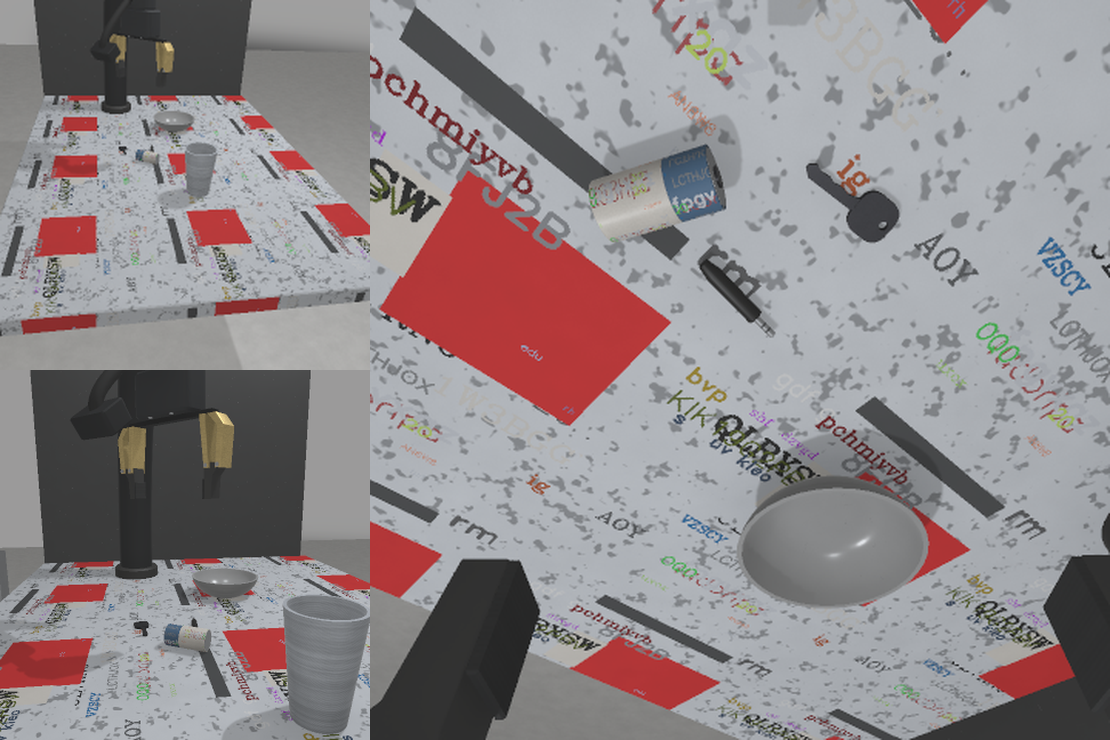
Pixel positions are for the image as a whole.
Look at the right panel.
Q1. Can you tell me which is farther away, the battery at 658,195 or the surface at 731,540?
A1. surface at 731,540

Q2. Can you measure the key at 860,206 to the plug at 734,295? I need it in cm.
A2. 6.9

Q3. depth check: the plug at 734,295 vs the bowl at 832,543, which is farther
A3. bowl

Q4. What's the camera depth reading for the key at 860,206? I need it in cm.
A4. 23.6

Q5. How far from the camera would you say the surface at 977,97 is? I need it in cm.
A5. 21.3

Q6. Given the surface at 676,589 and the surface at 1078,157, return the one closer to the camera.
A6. surface at 1078,157

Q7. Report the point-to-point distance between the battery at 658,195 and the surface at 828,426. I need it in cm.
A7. 16.3

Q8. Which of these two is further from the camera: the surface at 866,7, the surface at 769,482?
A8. surface at 769,482

